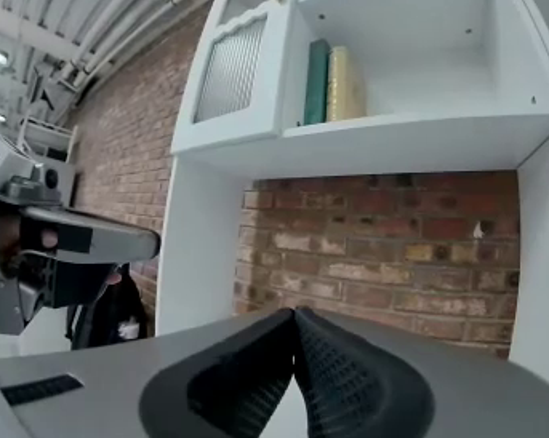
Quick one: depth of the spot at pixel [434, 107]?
0.460 m
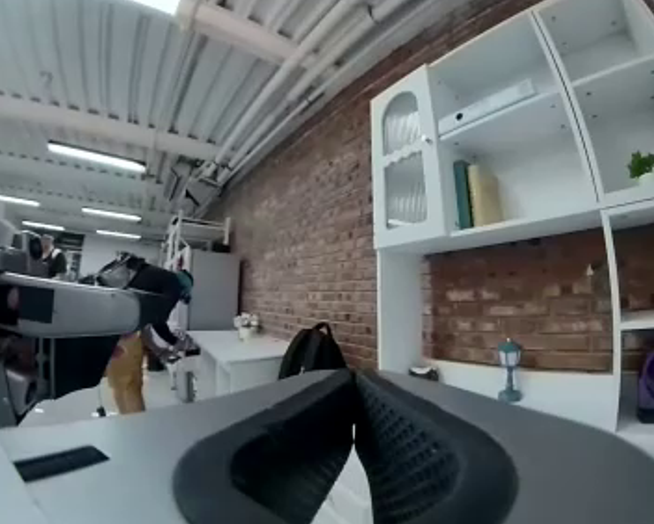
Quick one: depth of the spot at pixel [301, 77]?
1.798 m
